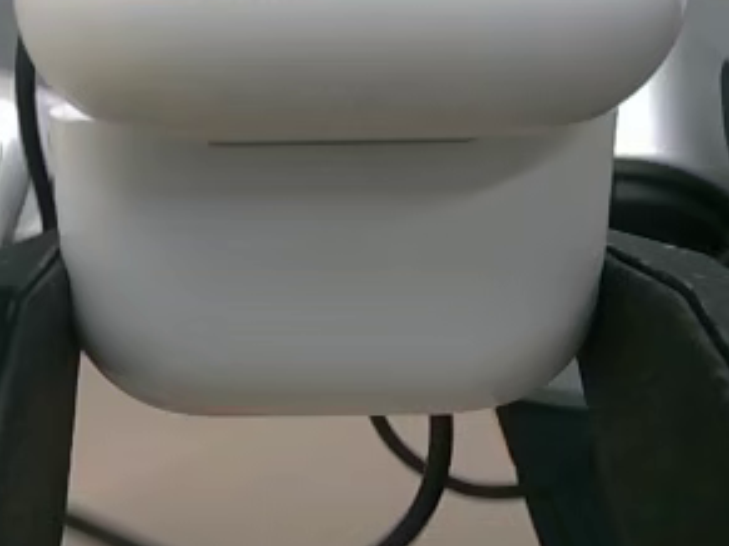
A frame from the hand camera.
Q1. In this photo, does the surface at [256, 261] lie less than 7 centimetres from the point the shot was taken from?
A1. No.

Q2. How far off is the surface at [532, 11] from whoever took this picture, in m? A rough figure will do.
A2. Around 0.07 metres.

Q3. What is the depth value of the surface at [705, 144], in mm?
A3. It's 264 millimetres away.

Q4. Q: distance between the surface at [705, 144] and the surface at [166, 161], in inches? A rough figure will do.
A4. approx 8 inches

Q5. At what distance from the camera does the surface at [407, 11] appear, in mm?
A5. The camera is 71 millimetres from the surface at [407, 11].

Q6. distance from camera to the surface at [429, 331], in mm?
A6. It's about 90 millimetres away.

